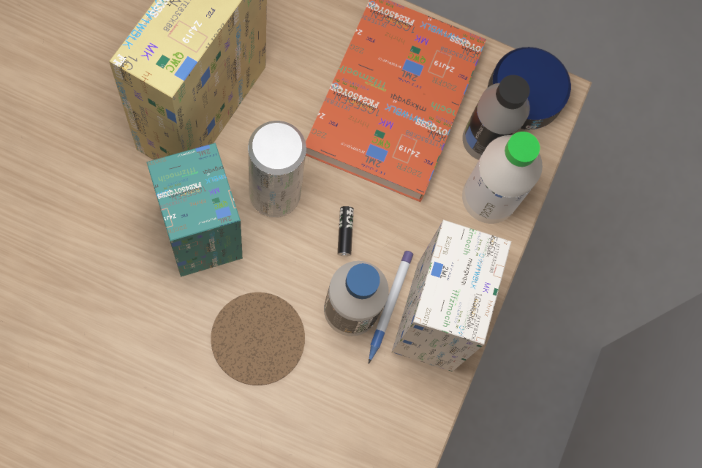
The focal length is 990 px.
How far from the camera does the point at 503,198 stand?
0.966 m

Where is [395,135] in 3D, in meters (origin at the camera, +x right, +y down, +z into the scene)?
(0.047, -0.103, 1.036)

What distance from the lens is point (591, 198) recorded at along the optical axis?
2.050 m

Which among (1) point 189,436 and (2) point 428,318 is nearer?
(2) point 428,318

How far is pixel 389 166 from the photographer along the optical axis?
1.025 m

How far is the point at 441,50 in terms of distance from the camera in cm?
107.0

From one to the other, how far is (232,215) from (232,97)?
0.177 m

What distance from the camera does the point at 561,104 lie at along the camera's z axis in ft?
3.448

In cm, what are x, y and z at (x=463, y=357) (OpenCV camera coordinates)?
(10.5, 11.5, 92.1)

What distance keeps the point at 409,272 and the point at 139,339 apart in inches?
10.95

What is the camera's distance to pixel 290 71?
1.072 m

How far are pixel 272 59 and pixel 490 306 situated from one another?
0.388 meters

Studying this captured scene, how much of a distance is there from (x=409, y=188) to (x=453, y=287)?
0.605ft

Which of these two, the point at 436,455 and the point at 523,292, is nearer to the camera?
the point at 436,455

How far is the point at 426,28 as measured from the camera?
1.076m

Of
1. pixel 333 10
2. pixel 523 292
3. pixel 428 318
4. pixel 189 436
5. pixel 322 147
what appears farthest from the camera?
pixel 523 292

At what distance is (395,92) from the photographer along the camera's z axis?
1.050 meters
